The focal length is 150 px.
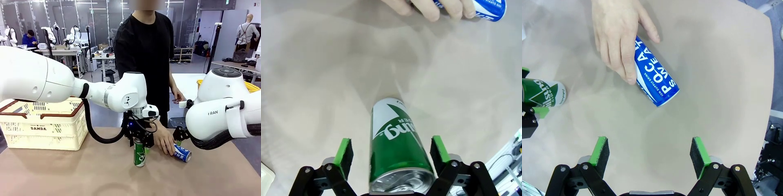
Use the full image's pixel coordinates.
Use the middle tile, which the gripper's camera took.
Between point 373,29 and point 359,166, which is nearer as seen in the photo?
point 373,29

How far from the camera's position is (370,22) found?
168mm

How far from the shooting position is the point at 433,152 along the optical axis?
0.424 ft

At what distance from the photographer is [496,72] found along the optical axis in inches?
8.49

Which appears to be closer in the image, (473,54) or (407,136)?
(407,136)

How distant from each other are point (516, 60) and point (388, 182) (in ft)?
1.02

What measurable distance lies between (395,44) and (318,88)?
123 mm

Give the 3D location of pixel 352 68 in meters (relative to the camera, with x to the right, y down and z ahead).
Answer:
(-0.051, -0.043, 0.188)

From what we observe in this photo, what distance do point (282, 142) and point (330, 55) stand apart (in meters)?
0.19

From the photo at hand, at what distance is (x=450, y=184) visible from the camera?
0.243 feet

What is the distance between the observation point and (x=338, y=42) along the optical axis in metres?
0.17

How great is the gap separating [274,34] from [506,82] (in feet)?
1.34

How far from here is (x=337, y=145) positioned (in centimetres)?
23.1

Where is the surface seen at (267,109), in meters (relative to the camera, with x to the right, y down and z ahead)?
(-0.212, 0.015, 0.191)

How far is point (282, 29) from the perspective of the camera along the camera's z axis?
5.94 inches

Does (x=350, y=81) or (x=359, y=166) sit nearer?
(x=350, y=81)

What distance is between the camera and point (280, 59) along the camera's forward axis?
0.17 metres

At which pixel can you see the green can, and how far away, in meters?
(397, 143), 0.114 meters
